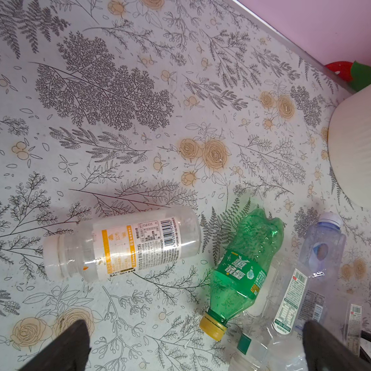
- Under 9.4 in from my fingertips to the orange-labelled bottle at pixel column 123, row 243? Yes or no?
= yes
